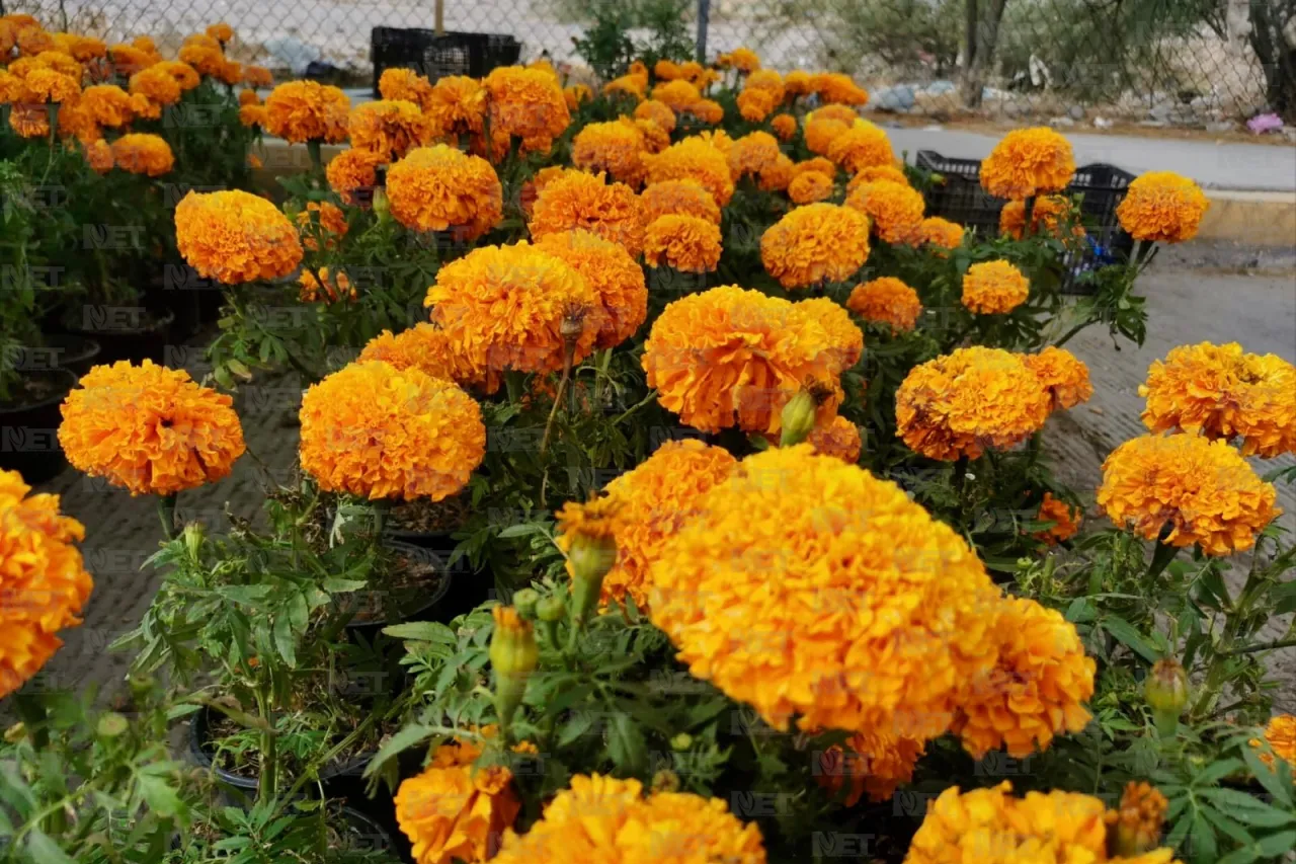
Q1. More than 60 millimetres wide: is that true of the yellow marigold bloom at (823, 597)? Yes or no?
A1. yes

Q2. What is the length of the marigold flower at (735, 359) at its widest or tallest, whichever is longer?
A2. 84 millimetres

Q3. Ranking the yellow marigold bloom at (823, 597) and the marigold flower at (735, 359) by distance from the camera, which comes out farther?
A3. the marigold flower

Q4. Let me check the distance from the yellow marigold bloom at (823, 597) to the marigold flower at (735, 359).
A4. 209 millimetres

